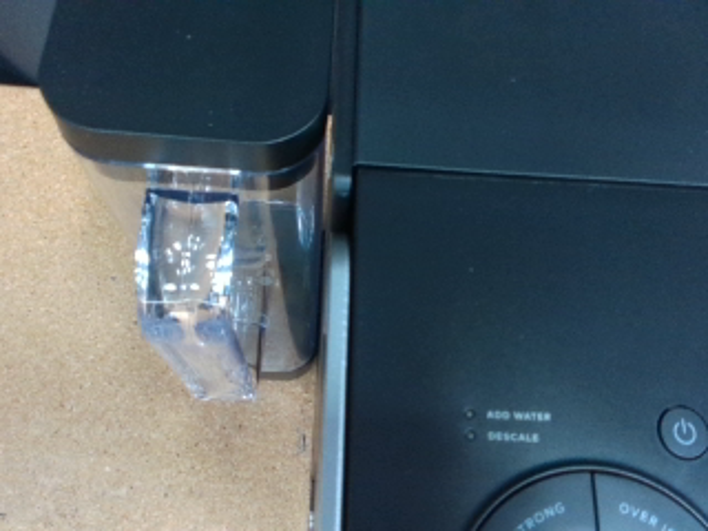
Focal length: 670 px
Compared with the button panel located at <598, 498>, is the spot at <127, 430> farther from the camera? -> yes
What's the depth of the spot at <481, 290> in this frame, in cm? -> Looking through the camera, the spot at <481, 290> is about 16.8 centimeters away.
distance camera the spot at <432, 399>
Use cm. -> Relative to the camera, the spot at <432, 399> sits at a depth of 15.6 centimeters.
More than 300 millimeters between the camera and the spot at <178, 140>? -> no
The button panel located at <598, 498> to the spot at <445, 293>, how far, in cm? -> The vector from the button panel located at <598, 498> to the spot at <445, 293> has a length of 5.7 centimeters.
